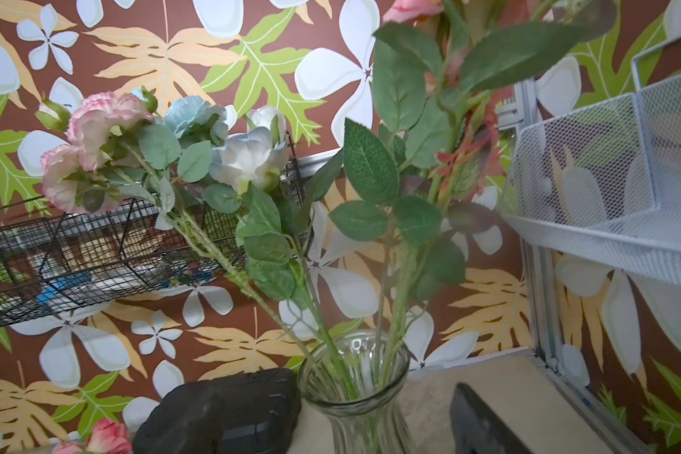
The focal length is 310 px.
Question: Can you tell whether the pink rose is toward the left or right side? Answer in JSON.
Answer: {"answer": "left"}

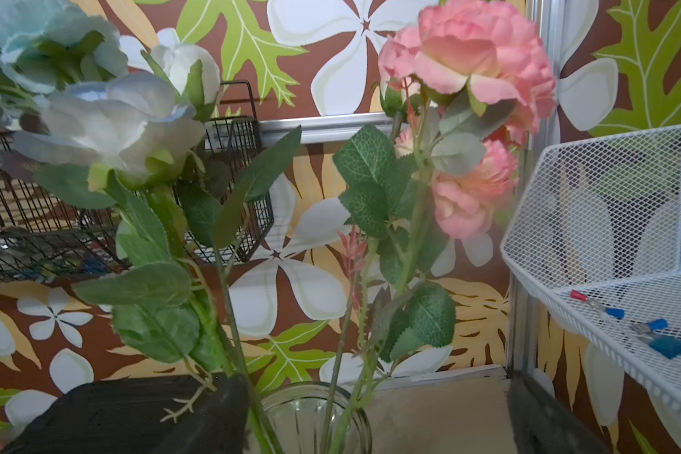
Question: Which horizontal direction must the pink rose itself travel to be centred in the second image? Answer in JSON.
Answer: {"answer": "left"}

